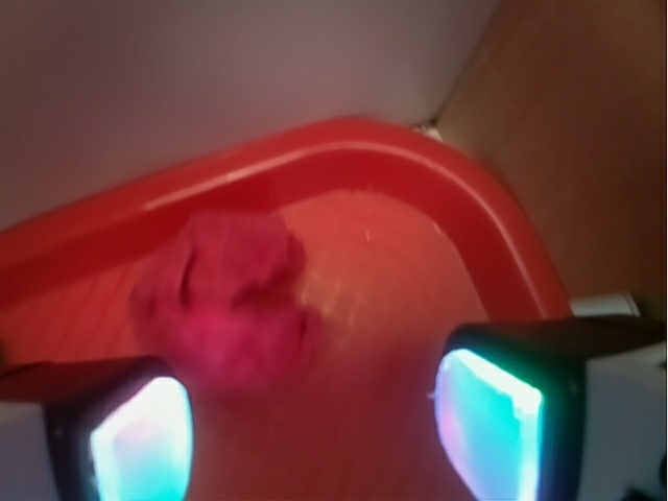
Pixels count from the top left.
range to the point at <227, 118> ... 3.7 in
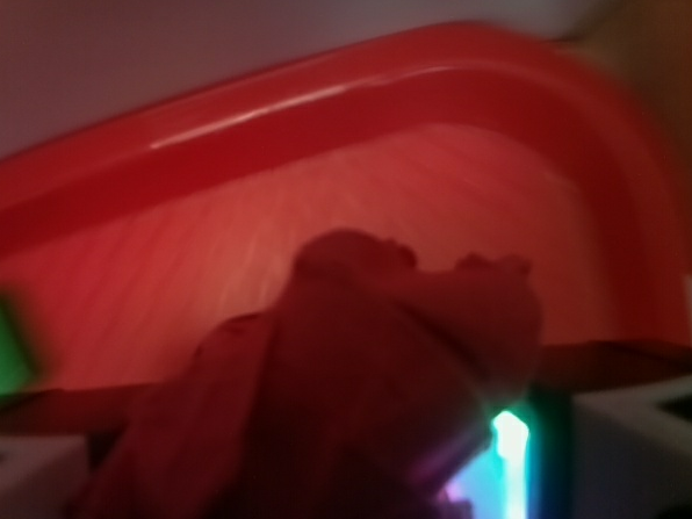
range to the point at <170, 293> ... 3.9 in
